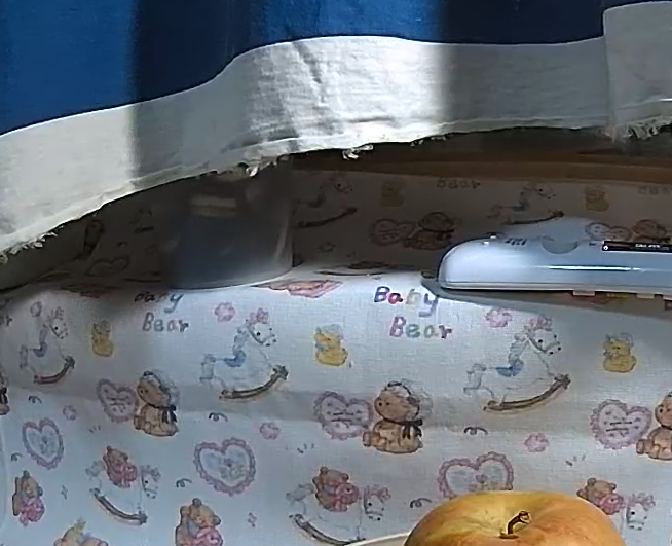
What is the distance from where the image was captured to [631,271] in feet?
0.816

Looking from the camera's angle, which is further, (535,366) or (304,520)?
(304,520)

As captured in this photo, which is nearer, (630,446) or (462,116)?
(630,446)

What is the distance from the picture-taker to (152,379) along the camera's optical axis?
0.327 m

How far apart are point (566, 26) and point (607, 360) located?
0.174m

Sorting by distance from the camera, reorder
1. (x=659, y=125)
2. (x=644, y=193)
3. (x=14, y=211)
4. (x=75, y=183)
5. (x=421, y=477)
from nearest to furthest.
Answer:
(x=659, y=125) < (x=14, y=211) < (x=75, y=183) < (x=421, y=477) < (x=644, y=193)

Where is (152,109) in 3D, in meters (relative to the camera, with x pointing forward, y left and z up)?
(0.289, 0.090, 0.079)

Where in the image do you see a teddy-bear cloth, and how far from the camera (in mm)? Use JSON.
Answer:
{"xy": [393, 416], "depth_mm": 295}

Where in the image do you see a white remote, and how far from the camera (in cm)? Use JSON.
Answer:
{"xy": [593, 269], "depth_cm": 25.5}

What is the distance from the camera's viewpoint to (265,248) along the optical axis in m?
0.341

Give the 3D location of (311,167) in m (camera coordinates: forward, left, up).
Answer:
(0.437, 0.018, 0.073)

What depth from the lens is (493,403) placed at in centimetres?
28.1

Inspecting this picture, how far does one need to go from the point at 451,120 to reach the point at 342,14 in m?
0.082

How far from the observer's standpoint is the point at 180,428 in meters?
0.330

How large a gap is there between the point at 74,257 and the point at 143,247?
6.2 centimetres

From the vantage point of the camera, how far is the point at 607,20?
228 millimetres

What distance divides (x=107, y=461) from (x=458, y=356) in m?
0.217

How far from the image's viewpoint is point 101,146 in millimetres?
277

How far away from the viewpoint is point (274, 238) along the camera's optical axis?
345mm
